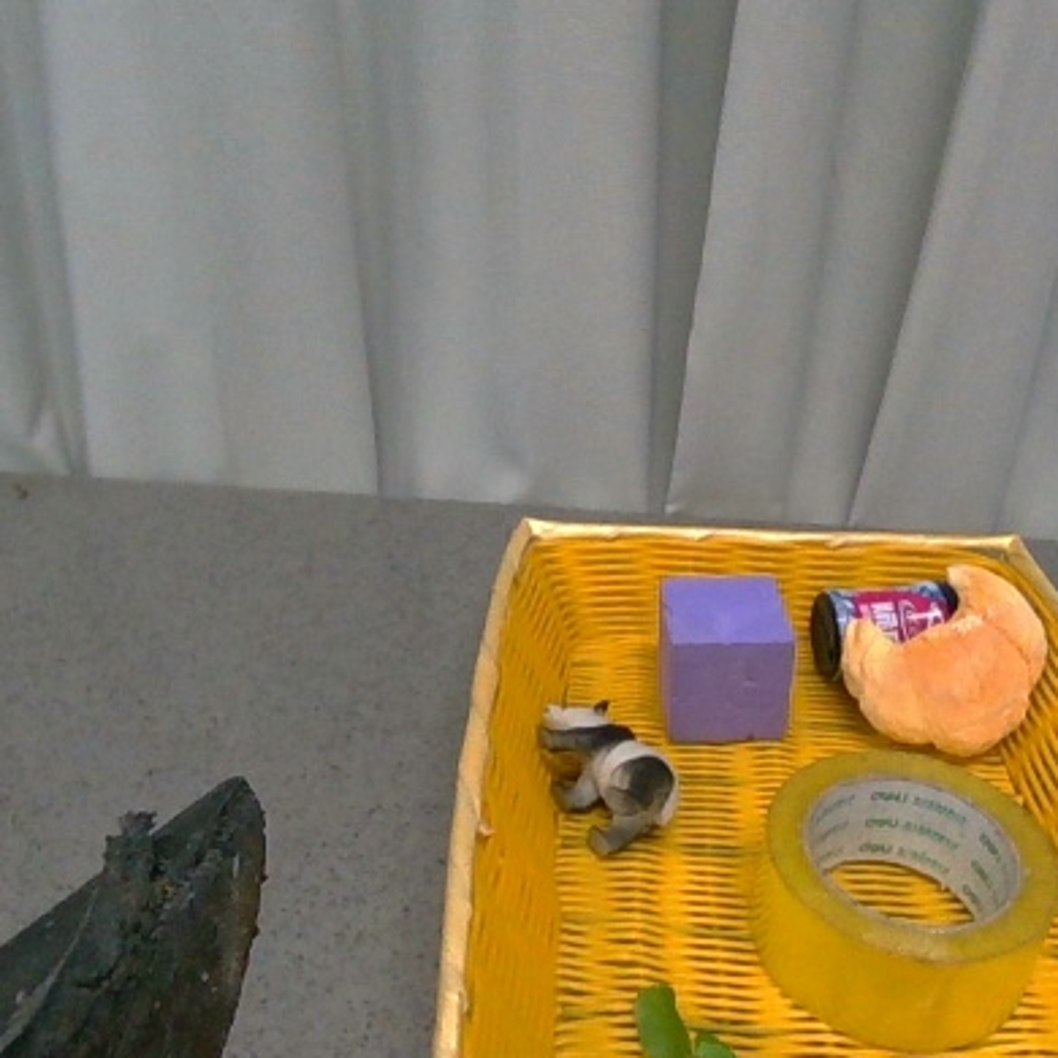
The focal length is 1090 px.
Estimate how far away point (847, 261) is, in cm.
64.4
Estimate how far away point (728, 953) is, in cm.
42.4
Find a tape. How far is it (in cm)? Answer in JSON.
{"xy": [907, 986], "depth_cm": 36.8}
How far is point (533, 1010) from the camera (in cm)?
37.0
